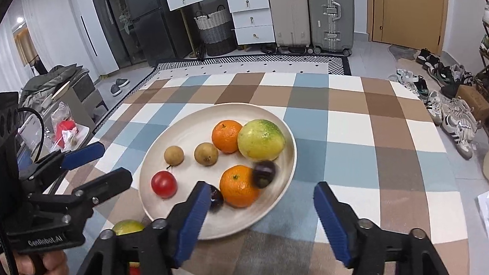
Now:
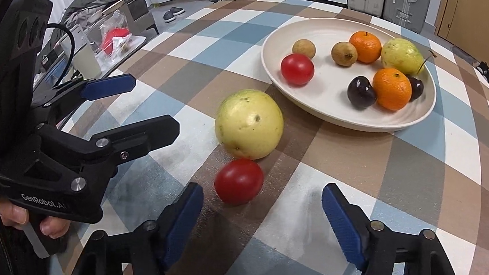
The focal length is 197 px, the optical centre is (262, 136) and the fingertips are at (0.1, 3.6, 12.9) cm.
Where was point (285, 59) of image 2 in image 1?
[154, 178]
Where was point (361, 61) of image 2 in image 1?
[227, 152]
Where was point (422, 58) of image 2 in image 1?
[277, 139]
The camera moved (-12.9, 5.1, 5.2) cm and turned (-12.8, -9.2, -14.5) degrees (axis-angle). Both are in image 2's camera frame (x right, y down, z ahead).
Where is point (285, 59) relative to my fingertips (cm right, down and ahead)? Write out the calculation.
In image 1: (154, 178)
Lens distortion: too large to triangulate
Depth ≈ 18.8 cm
Right of the camera ≈ 2.4 cm
Down from the camera ≈ -7.8 cm
From the fingertips = (right, down, depth) − fingertips = (2.4, -7.8, 18.8) − (0.1, 3.6, 12.9) = (2.3, -11.4, 5.9) cm
Is that point where the fingertips would close? no
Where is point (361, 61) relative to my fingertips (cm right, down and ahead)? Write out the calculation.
In image 1: (227, 152)
Lens distortion: too large to triangulate
Depth ≈ 21.8 cm
Right of the camera ≈ 12.9 cm
Down from the camera ≈ -9.7 cm
From the fingertips = (right, down, depth) − fingertips = (12.9, -9.7, 21.8) − (0.1, 3.6, 12.9) = (12.8, -13.3, 8.9) cm
Is that point where the fingertips would close? no
